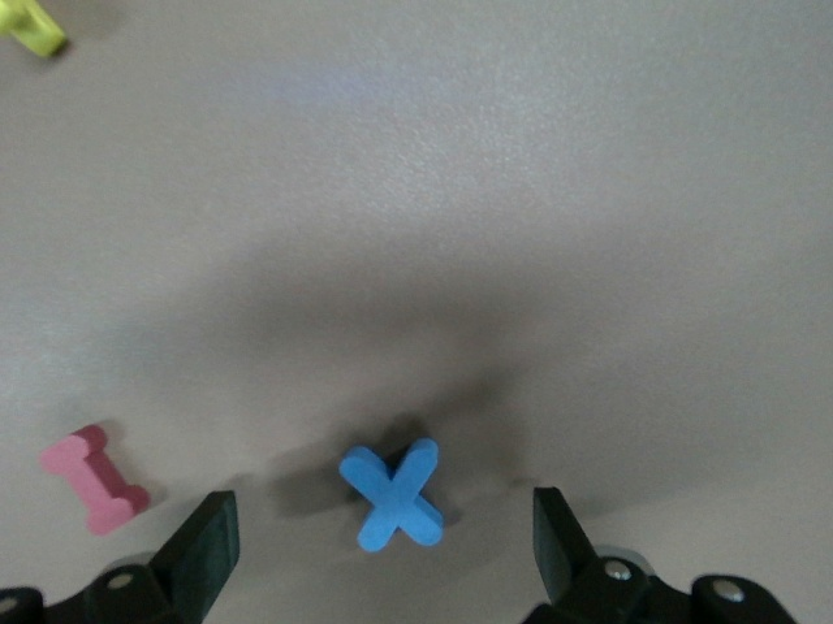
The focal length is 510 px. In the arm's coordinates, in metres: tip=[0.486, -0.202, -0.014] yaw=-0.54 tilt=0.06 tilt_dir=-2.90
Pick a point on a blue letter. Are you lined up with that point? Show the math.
Blue letter: pixel (392, 494)
Going straight down, the gripper lands at: (386, 497)
Error right in the picture ≈ 0.004 m
Error up in the picture ≈ 0.009 m
Picture right, in the arm's axes = (cos(yaw), sin(yaw)) = (cos(-0.54), sin(-0.54)) = (0.858, -0.514)
Picture up, in the arm's axes = (-sin(yaw), cos(yaw)) = (0.514, 0.858)
Move = error right × picture right + error up × picture up = 0.004 × (0.858, -0.514) + 0.009 × (0.514, 0.858) = (0.008, 0.006) m
Target = tip + move = (0.486, -0.202) + (0.008, 0.006) = (0.494, -0.196) m
Length of the move = √(0.008² + 0.006²) = 0.010 m
Lined up (within 0.02 m)? 0.010 < 0.02, so yes
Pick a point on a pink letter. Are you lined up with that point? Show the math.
Pink letter: pixel (93, 477)
Going straight down, the gripper lands at: (386, 497)
Error right in the picture ≈ -0.086 m
Error up in the picture ≈ 0.015 m
Picture right, in the arm's axes = (cos(yaw), sin(yaw)) = (cos(-0.54), sin(-0.54)) = (0.858, -0.514)
Picture up, in the arm's axes = (-sin(yaw), cos(yaw)) = (0.514, 0.858)
Move = error right × picture right + error up × picture up = -0.086 × (0.858, -0.514) + 0.015 × (0.514, 0.858) = (-0.066, 0.057) m
Target = tip + move = (0.486, -0.202) + (-0.066, 0.057) = (0.420, -0.145) m
Length of the move = √((-0.066)² + 0.057²) = 0.087 m
Lined up (within 0.02 m)? 0.087 ≥ 0.02, so no
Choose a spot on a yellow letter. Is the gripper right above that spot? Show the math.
Yellow letter: pixel (29, 26)
Going straight down, the gripper lands at: (386, 497)
Error right in the picture ≈ -0.084 m
Error up in the picture ≈ 0.138 m
Picture right, in the arm's axes = (cos(yaw), sin(yaw)) = (cos(-0.54), sin(-0.54)) = (0.858, -0.514)
Picture up, in the arm's axes = (-sin(yaw), cos(yaw)) = (0.514, 0.858)
Move = error right × picture right + error up × picture up = -0.084 × (0.858, -0.514) + 0.138 × (0.514, 0.858) = (-0.001, 0.162) m
Target = tip + move = (0.486, -0.202) + (-0.001, 0.162) = (0.485, -0.040) m
Length of the move = √((-0.001)² + 0.162²) = 0.162 m
Lined up (within 0.02 m)? 0.162 ≥ 0.02, so no
